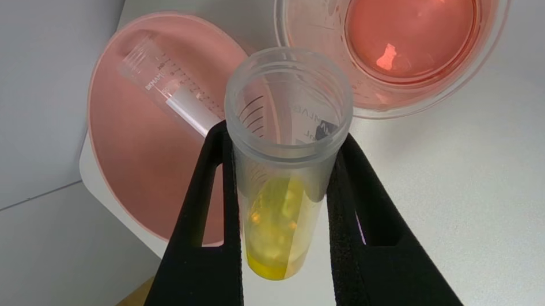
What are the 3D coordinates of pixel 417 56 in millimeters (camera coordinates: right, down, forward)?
(87, -58, 229)

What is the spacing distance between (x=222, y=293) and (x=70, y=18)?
286 mm

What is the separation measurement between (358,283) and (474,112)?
0.625 ft

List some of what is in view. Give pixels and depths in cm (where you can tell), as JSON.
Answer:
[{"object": "beaker", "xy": [389, 28]}, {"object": "empty clear tube", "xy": [170, 91]}, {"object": "pink bowl", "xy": [142, 172], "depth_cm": 28.2}]

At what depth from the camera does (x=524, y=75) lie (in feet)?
0.697

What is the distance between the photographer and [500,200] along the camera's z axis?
0.234 meters

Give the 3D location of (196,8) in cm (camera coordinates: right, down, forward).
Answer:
(-5.9, -11.3, 28.2)

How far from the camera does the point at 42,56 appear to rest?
27.6 centimetres

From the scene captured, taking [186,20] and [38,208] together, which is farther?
[38,208]

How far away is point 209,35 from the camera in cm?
21.5

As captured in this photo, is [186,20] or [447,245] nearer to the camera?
[186,20]

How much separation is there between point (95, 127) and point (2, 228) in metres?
0.186

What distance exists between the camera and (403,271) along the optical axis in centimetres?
7.4

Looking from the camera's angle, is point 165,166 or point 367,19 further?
point 165,166

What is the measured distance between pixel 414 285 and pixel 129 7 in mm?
318

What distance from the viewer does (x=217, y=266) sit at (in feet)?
0.245

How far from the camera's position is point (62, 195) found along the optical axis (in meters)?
0.399

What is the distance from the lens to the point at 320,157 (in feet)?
0.329
